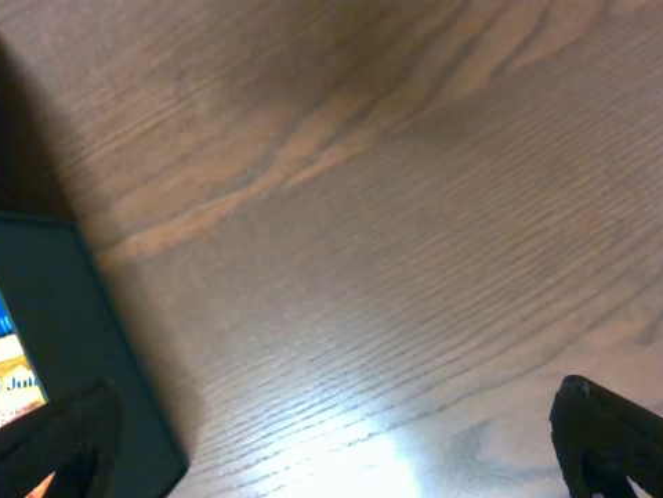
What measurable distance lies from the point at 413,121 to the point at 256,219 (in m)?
0.12

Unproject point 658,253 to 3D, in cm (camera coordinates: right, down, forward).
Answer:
(19.1, 0.3, 26.0)

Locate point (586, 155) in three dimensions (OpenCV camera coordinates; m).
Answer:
(0.152, -0.056, 0.265)

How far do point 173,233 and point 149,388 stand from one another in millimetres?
101

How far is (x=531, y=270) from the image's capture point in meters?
0.27

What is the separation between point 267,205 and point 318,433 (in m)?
0.15

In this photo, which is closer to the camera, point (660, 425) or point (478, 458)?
point (660, 425)

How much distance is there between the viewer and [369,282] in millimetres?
278

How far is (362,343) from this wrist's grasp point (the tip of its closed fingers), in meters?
0.18

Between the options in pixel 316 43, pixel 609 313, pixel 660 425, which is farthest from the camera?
pixel 316 43

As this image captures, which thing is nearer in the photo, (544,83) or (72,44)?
(544,83)

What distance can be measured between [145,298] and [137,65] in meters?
0.15

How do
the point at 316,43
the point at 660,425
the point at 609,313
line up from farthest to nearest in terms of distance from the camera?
1. the point at 316,43
2. the point at 609,313
3. the point at 660,425

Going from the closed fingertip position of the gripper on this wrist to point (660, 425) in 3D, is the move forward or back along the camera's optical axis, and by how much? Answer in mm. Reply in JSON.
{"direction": "back", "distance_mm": 24}

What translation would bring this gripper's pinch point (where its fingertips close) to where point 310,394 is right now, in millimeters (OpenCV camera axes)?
(-13, 57, 186)

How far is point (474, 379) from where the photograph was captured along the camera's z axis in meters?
0.27

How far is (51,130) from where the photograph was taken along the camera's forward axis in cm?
30.2

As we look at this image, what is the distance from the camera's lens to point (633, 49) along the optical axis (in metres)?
0.26

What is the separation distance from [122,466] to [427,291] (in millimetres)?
196

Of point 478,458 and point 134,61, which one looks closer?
point 478,458

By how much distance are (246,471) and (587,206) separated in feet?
0.87

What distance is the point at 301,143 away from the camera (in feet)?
0.93

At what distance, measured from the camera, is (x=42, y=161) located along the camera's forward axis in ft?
0.99

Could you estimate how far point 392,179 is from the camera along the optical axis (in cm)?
27.7

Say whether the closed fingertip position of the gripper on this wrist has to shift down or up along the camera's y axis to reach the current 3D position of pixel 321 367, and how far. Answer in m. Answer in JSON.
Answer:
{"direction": "down", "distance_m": 0.039}

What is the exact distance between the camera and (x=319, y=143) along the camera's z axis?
0.28 m

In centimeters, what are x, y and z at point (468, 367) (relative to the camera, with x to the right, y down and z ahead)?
(8.3, 7.1, 27.1)
